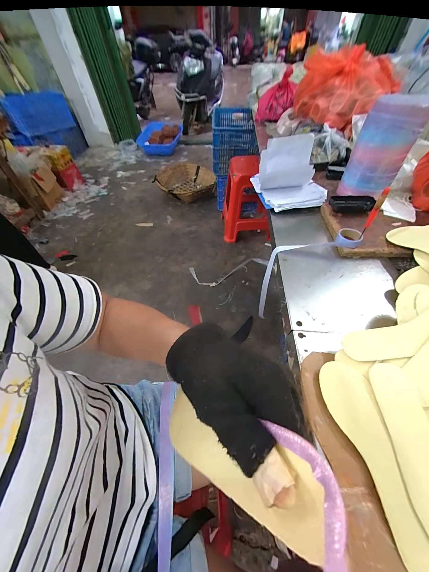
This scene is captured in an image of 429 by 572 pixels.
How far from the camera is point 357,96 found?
614mm

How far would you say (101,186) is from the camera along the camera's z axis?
227.2 cm

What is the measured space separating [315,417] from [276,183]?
1.877ft

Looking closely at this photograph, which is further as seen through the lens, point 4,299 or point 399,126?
point 399,126

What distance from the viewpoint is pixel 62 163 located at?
190.1 cm

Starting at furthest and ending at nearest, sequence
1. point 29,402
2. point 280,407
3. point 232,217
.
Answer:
point 232,217 → point 29,402 → point 280,407

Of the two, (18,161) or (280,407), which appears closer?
(280,407)

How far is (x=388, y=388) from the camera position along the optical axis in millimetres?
254

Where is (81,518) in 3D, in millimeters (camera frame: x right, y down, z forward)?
(-123, 215, 185)

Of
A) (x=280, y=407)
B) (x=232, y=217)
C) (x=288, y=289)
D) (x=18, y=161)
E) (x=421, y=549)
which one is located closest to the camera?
(x=280, y=407)

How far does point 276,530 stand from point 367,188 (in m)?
0.68

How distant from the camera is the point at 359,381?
0.27 meters

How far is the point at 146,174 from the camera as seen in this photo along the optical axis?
7.831ft

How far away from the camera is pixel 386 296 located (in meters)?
0.38

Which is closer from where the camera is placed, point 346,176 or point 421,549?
point 421,549

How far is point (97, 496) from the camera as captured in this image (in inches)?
8.05

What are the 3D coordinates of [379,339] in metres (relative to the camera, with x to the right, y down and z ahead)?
(0.235, 0.076, 0.284)

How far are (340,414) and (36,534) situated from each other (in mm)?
305

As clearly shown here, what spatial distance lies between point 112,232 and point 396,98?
1.80 meters

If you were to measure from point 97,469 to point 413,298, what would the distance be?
0.48m

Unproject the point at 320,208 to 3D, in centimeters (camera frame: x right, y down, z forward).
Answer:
(28.7, -21.0, 54.1)

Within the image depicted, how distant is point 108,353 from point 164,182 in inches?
90.94

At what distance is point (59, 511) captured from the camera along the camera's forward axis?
155mm
